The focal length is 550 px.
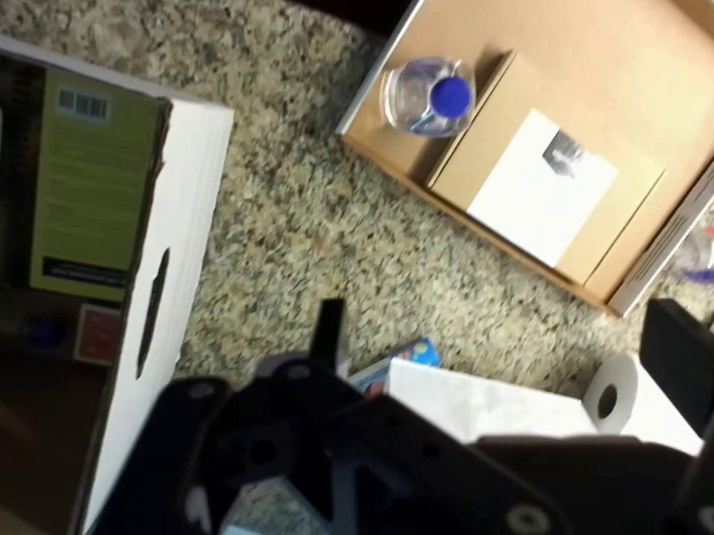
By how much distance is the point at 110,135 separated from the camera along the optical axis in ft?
1.744

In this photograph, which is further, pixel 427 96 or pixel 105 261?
pixel 105 261

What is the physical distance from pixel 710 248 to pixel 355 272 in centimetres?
44.3

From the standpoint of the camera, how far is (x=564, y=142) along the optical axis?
0.582 meters

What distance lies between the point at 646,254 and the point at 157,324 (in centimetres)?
56.1

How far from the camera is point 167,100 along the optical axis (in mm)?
325

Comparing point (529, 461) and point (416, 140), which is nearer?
point (529, 461)

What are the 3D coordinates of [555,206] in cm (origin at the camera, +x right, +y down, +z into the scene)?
(22.5, -7.0, 60.4)

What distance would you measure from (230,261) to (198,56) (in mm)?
213

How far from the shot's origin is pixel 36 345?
0.597 meters

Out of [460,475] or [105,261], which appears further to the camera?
[105,261]

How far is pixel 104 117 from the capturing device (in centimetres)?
52.6

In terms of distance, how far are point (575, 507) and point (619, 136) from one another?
0.597m

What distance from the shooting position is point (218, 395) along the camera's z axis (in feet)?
0.360

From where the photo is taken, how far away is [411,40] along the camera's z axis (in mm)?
564

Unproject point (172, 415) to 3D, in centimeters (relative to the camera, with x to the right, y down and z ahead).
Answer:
(-3.4, 2.8, 10.4)

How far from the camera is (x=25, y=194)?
1.794 feet

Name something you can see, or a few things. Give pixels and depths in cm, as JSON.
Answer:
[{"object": "paper roll", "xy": [609, 397], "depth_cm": 65.2}, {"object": "cardboard tray", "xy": [706, 200], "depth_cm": 61.5}, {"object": "flat brown box", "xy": [550, 186], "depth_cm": 59.6}, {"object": "blue cap", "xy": [454, 97], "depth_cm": 40.7}]
